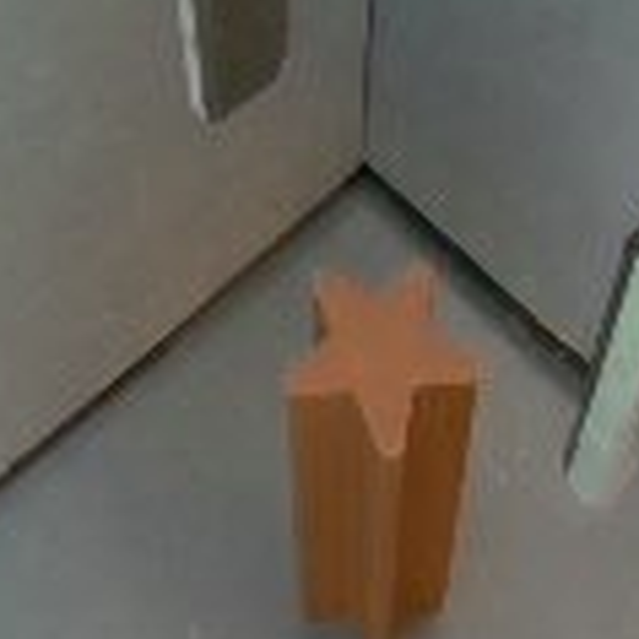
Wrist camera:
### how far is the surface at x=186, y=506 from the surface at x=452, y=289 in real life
141mm.

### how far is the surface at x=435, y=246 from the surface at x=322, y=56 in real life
85mm.

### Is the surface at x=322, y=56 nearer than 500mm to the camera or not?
Yes.

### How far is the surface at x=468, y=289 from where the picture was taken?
386mm.

